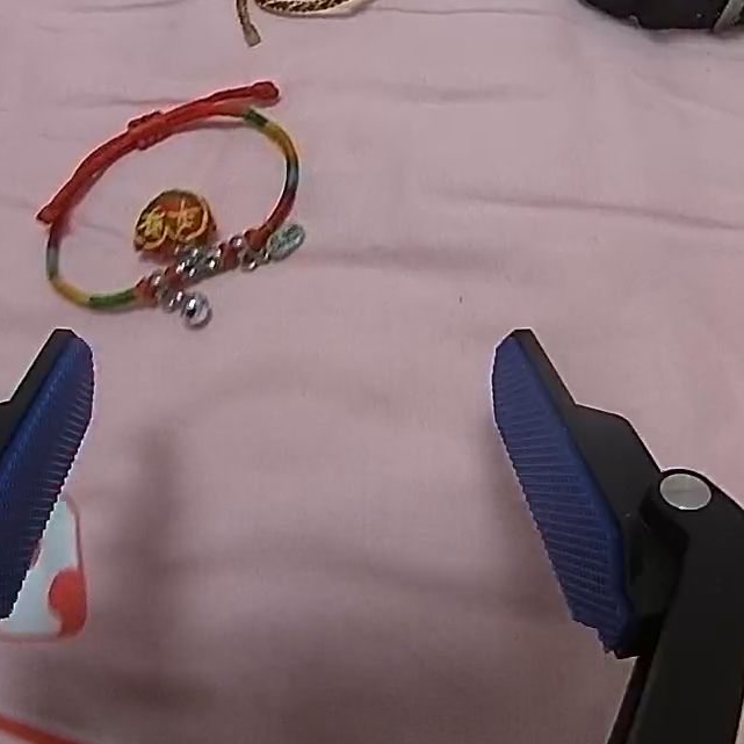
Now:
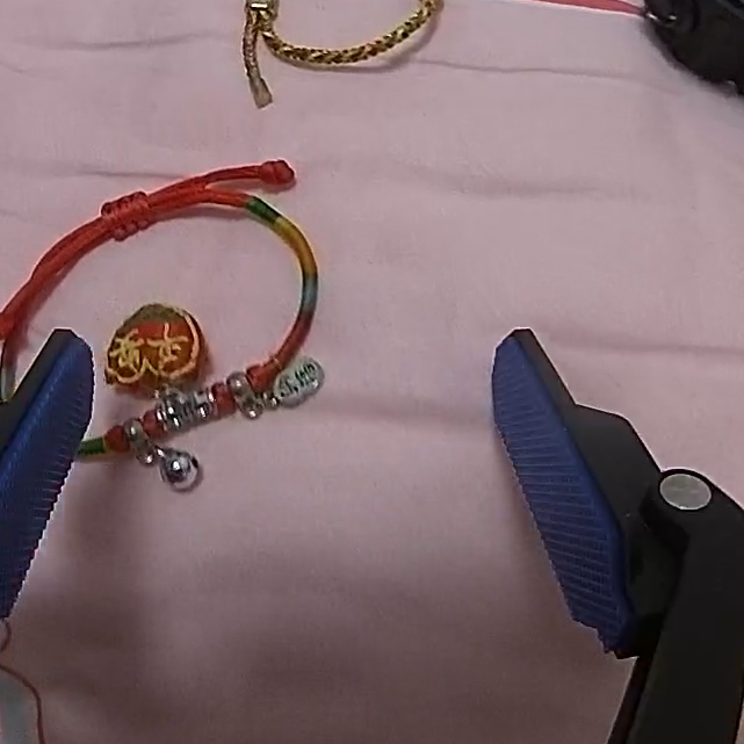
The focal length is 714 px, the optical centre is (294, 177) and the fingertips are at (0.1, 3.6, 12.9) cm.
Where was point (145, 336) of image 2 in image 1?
[166, 209]
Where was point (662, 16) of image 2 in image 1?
out of view
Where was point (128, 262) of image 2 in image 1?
[150, 164]
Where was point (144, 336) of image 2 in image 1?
[165, 209]
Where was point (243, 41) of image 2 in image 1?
out of view
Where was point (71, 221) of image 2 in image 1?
[103, 136]
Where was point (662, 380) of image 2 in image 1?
[569, 228]
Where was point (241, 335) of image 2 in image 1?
[240, 208]
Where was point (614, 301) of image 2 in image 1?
[532, 173]
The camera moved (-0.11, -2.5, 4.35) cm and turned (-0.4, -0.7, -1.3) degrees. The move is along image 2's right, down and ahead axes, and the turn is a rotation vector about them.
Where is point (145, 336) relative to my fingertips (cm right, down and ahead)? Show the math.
In image 1: (166, 209)
Lens distortion: small
With the camera's turn undone = (166, 209) rotated by (0.4, 0.7, 1.3) degrees = (174, 201)
Shift in y = 201 - 336 = -135 px
Pixels from centre = 201 - 177 = 24 px
Depth = (focal length × move down - pixels from centre × move ahead) / shift = (714 × (-2.5) - 24 × 4.35) / (-135) = (-1785 - 104.4) / (-135) = -1889.4 / (-135) = 14.0 cm
Right of the camera = (x - centre x) × depth / focal length = (145 - 294) × 14.0 / 714 = -2.9 cm
Down from the camera = (y - centre y) × depth / focal length = (336 - 177) × 14.0 / 714 = 3.1 cm
From the fingertips = (right, down, depth) - fingertips = (-2.9, 3.1, 14.0) - (0.1, 3.6, 12.9) = (-3.0, -0.5, 1.1) cm
Between the fingers? maybe
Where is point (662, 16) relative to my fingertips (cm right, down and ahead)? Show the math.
In image 1: out of view, so can't triangulate
Depth ≈ 15.6 cm
Right of the camera ≈ 9.1 cm
Down from the camera ≈ -4.0 cm
From the fingertips = (right, down, depth) - fingertips = (9.1, -4.0, 15.6) - (0.1, 3.6, 12.9) = (9.0, -7.6, 2.7) cm
Between the fingers? no
